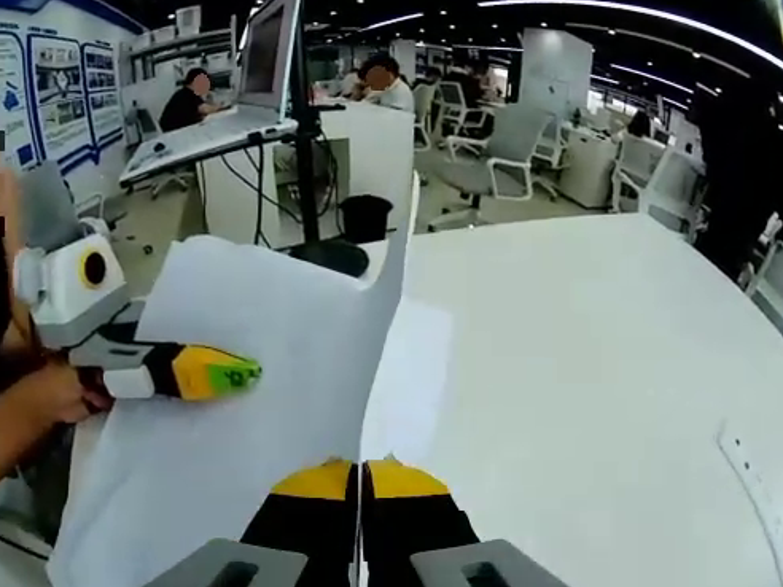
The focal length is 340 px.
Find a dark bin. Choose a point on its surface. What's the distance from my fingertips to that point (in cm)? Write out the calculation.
Where the fingertips would meet: at (386, 447), depth ≈ 12.8 cm
Dark bin: at (366, 212), depth ≈ 176.1 cm
Ahead = object depth - fingertip depth = 176.1 - 12.8 = 163.3 cm
Right of the fingertips ≈ 3.3 cm
Down from the fingertips ≈ -59.0 cm
Straight-line distance = √(ahead² + right² + down²) = √(163.3² + 3.3² + (-59.0)²) = 173.7 cm
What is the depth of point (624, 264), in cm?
41.6
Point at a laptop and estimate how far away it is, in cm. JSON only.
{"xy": [260, 112], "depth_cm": 47.4}
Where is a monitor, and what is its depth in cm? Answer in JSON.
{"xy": [271, 29], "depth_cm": 39.5}
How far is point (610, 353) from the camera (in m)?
0.28
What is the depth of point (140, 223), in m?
2.37
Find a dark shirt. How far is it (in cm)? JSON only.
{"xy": [179, 115], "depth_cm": 249.0}
